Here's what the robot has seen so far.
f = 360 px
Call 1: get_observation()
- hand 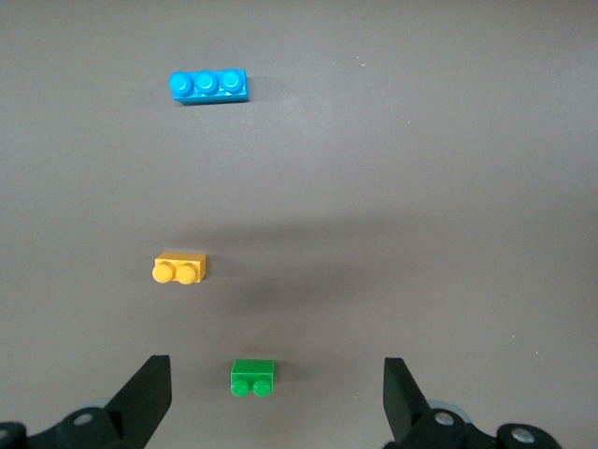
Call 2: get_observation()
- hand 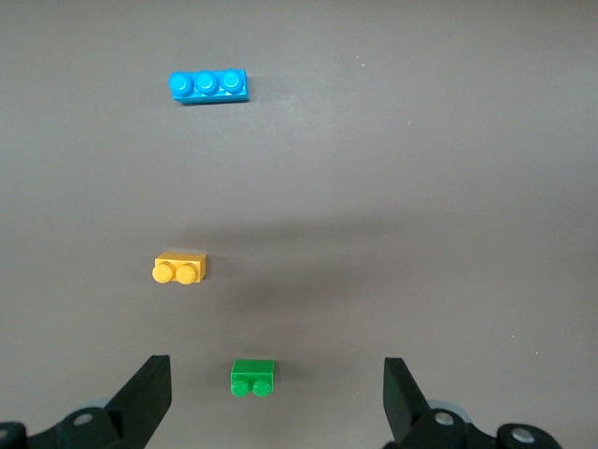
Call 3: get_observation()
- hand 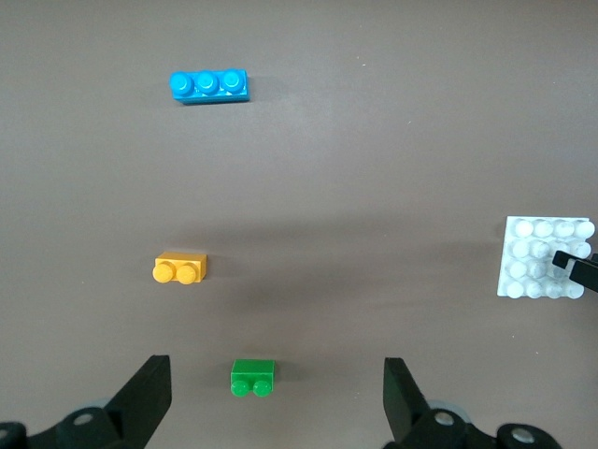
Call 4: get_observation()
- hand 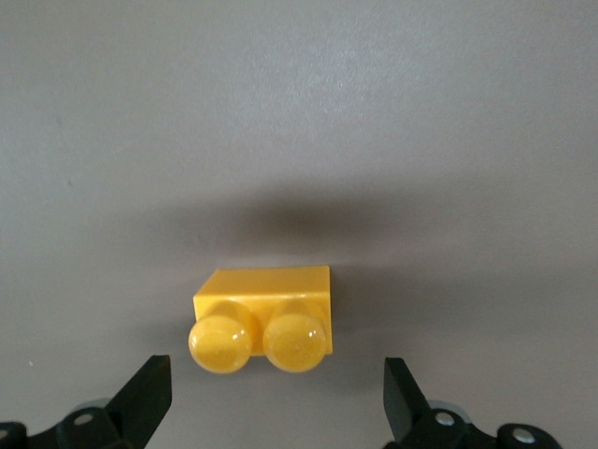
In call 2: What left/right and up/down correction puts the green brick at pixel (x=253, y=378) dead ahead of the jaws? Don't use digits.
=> left six centimetres / down nineteen centimetres
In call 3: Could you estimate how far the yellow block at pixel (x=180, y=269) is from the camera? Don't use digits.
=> forty-nine centimetres
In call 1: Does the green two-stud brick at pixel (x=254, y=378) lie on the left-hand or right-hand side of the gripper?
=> left
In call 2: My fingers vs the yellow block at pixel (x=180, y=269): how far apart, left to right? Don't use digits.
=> left fifteen centimetres
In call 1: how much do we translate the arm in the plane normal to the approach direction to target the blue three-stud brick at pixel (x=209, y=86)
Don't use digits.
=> left ten centimetres / up twenty-one centimetres
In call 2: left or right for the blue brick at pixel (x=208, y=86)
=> left
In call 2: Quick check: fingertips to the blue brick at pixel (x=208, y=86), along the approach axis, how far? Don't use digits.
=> thirty centimetres
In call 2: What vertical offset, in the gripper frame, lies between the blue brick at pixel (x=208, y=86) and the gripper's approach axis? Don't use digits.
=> up twenty-one centimetres
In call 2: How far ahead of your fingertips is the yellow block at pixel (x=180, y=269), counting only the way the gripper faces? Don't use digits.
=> thirty-two centimetres
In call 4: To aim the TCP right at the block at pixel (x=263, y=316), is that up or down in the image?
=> up
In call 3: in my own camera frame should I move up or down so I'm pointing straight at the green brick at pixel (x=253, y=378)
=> down
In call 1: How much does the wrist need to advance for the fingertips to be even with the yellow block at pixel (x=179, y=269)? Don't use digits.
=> thirty-two centimetres
